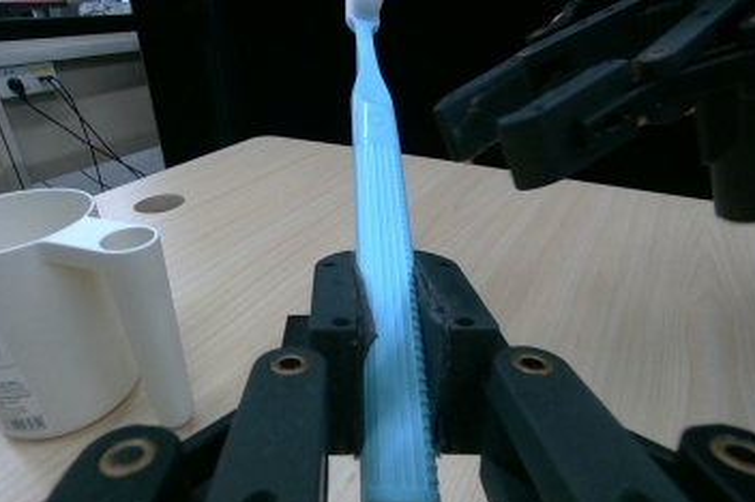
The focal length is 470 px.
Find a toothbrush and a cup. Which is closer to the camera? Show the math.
Toothbrush: at (397, 451), depth ≈ 7.2 cm
Cup: at (33, 279), depth ≈ 17.6 cm
Depths: 7.2 < 17.6
Closer to the camera: toothbrush
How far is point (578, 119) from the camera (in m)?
0.133
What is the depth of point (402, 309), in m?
0.083
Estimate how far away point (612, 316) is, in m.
0.282
